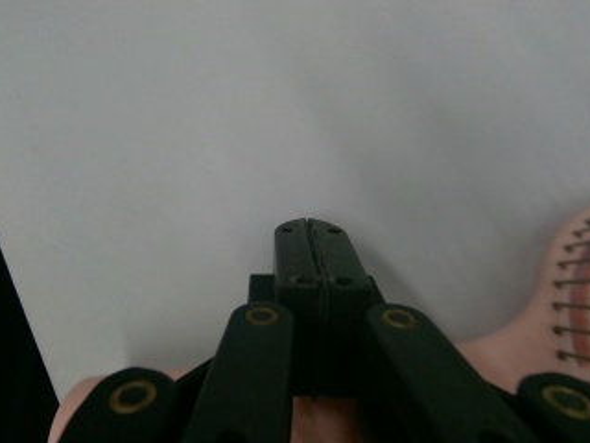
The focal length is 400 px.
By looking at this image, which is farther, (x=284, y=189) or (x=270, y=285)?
(x=284, y=189)

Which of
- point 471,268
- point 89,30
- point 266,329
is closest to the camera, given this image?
point 266,329

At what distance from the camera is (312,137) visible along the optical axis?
0.121 metres

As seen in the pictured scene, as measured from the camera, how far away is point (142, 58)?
132 mm

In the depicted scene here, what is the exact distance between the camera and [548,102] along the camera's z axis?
0.117 meters

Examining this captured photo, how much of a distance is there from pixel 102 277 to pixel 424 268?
0.093 m

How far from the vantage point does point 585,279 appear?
4.11 inches

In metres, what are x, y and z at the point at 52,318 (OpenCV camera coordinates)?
(-0.073, 0.029, 0.115)

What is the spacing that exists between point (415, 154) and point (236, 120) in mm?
54

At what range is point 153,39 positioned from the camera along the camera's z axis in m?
0.133

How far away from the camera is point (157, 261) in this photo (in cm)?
11.6

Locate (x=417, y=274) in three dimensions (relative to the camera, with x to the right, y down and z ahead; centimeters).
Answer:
(3.3, 1.4, 11.0)

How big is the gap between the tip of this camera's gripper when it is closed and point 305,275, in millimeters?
39

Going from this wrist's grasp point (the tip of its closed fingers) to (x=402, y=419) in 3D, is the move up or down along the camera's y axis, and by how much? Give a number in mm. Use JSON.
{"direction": "down", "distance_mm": 20}

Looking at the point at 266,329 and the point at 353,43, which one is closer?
the point at 266,329

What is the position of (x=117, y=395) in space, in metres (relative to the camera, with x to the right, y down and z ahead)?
(-0.024, 0.023, 0.051)

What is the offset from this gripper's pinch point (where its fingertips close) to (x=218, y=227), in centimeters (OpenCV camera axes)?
(-2.3, -0.5, 0.4)

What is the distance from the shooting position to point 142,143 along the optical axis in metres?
0.125

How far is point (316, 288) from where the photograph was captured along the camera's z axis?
7.1cm

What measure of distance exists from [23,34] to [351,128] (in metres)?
0.125

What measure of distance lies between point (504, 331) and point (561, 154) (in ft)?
0.171

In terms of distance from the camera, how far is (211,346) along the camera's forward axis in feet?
0.355

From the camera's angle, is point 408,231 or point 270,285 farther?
point 408,231

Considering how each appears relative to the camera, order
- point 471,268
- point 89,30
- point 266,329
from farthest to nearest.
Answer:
point 89,30 → point 471,268 → point 266,329

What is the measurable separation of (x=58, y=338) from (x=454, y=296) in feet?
0.371

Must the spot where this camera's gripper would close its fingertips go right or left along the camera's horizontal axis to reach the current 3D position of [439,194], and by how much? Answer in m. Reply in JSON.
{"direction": "right", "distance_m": 0.039}
